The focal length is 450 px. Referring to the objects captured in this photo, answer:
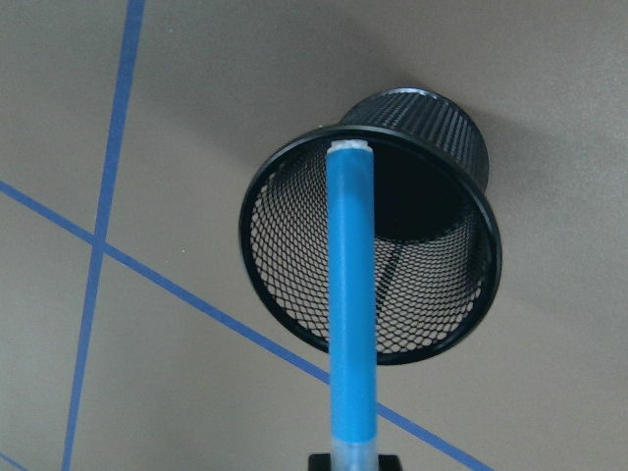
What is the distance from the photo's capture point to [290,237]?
20.0 centimetres

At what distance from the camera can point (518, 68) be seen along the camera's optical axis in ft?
0.658

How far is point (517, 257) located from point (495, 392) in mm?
93

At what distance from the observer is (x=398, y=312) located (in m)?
0.192

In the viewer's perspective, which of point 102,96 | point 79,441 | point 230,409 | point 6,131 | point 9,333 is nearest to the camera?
point 102,96

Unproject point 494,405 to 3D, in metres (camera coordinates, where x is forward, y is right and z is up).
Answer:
(0.280, 0.111, -0.106)

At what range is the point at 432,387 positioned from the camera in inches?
11.40

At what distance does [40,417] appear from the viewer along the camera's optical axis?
0.479m

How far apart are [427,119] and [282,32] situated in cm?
10.3

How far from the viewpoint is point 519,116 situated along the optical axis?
20.9 cm

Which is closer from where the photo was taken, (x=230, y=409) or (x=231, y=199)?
(x=231, y=199)

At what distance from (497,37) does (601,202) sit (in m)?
0.091

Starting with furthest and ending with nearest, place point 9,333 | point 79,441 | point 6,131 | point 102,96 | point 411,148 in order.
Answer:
1. point 79,441
2. point 9,333
3. point 6,131
4. point 102,96
5. point 411,148

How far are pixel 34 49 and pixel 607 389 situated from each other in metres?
0.395

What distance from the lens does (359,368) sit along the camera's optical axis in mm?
138

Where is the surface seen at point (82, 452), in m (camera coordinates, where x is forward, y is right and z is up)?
(0.480, -0.246, -0.233)

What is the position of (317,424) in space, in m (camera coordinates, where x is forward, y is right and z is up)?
(0.339, 0.002, -0.143)

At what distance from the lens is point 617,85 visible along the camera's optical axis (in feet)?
0.627

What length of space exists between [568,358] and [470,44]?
0.579 ft

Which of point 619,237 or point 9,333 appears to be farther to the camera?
point 9,333

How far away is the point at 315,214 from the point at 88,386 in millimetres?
326

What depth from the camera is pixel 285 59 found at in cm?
23.4

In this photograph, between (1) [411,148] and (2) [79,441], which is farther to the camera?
(2) [79,441]
